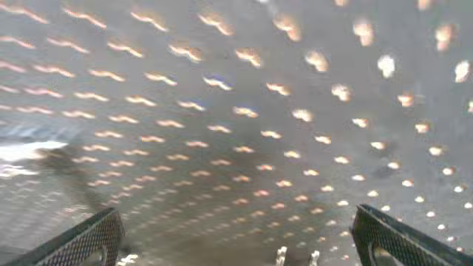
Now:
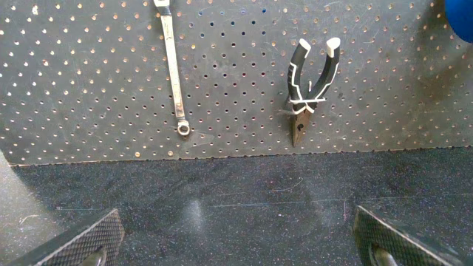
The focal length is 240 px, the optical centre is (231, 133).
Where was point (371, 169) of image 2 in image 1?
out of view
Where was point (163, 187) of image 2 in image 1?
out of view
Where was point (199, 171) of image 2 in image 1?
out of view
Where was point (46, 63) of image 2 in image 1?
out of view
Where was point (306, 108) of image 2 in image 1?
out of view
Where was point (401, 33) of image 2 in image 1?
out of view
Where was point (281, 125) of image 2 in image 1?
out of view
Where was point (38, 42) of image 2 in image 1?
out of view
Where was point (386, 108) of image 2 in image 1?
out of view
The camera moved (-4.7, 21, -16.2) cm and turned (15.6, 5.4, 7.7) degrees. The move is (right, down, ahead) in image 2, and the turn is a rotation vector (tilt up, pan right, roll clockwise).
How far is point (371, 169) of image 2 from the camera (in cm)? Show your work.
In image 1: out of view, so can't triangulate
Estimated depth ≈ 34.6 cm
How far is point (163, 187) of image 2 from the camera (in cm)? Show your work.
In image 1: out of view, so can't triangulate
Estimated depth ≈ 33.1 cm
